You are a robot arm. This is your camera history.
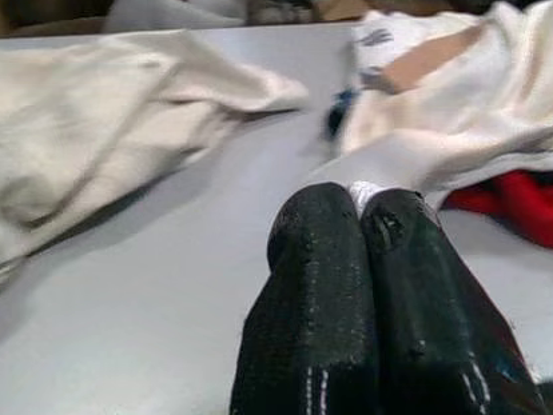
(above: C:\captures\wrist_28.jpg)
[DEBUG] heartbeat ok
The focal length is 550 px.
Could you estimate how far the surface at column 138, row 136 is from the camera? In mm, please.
431

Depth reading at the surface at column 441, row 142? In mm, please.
362

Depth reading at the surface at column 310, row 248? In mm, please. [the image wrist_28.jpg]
69

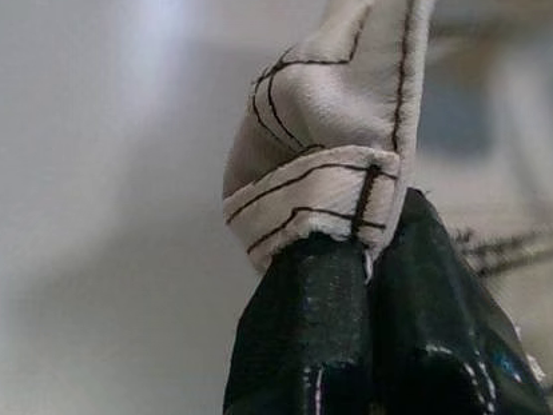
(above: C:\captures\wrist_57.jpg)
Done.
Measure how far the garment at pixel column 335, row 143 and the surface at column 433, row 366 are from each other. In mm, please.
34

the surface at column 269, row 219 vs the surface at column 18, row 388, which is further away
surface at column 18, row 388

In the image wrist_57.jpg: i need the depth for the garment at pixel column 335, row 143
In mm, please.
79

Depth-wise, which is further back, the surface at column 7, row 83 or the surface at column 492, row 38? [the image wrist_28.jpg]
surface at column 7, row 83

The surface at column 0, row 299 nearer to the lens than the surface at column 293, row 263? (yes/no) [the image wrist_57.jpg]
no

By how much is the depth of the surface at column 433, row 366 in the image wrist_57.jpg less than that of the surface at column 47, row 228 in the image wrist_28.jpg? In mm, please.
311

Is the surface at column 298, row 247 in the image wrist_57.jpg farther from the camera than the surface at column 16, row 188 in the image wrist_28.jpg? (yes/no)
no

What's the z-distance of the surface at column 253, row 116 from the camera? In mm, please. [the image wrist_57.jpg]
101

